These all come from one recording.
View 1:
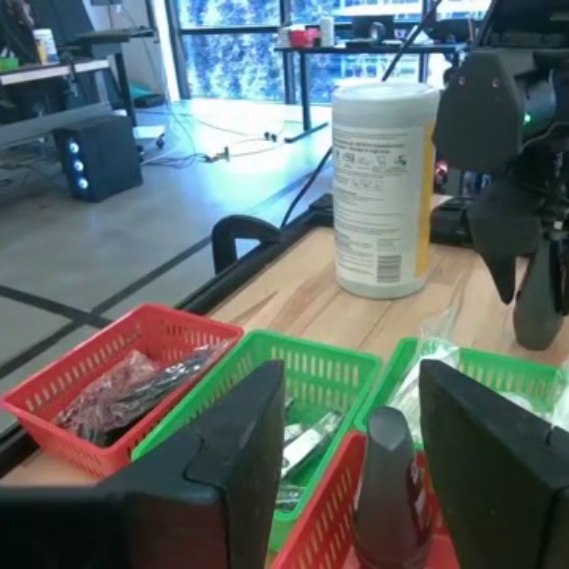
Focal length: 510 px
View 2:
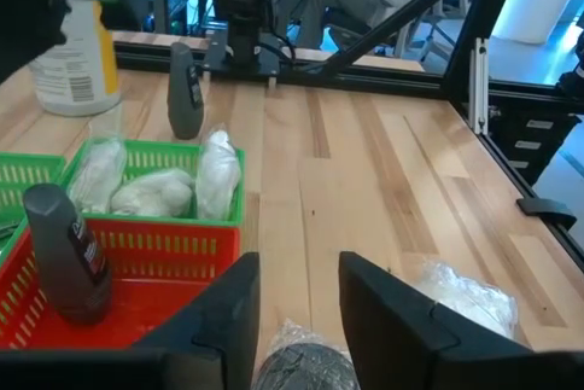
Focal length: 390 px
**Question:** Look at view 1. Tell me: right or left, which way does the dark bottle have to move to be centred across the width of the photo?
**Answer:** Left

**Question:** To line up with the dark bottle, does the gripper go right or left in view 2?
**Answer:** Left

